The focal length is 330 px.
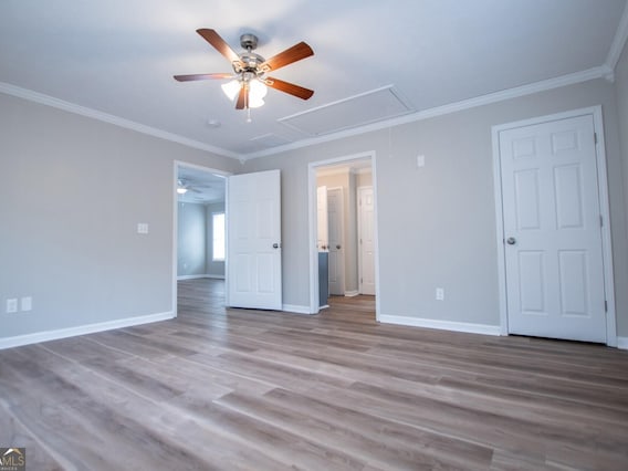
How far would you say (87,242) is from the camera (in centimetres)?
355

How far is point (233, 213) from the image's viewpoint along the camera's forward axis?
5.13 metres

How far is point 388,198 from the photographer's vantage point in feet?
13.1

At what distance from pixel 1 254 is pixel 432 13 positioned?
13.4 ft

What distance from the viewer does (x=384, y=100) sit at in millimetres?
3434

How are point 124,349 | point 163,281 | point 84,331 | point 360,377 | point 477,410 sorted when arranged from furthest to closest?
point 163,281 > point 84,331 > point 124,349 > point 360,377 > point 477,410

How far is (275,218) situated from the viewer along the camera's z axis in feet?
15.7

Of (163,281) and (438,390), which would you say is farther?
(163,281)

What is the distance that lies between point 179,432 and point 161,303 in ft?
9.79

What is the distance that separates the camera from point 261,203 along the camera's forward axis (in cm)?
491

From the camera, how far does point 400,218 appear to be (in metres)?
3.90

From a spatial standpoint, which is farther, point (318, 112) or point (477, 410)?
point (318, 112)

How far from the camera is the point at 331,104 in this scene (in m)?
3.53

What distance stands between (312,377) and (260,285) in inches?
108

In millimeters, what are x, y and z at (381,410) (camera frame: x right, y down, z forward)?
(362, 933, 1756)

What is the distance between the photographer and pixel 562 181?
3.08 m

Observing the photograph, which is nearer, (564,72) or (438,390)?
(438,390)

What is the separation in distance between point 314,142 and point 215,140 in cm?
142

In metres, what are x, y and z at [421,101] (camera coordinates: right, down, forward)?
(1.14, -1.42, 3.49)

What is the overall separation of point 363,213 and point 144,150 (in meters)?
4.08

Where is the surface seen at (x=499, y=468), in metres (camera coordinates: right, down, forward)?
(0.72, 0.90, 1.29)

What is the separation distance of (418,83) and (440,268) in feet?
6.28

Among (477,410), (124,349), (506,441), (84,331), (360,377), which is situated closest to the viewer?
(506,441)
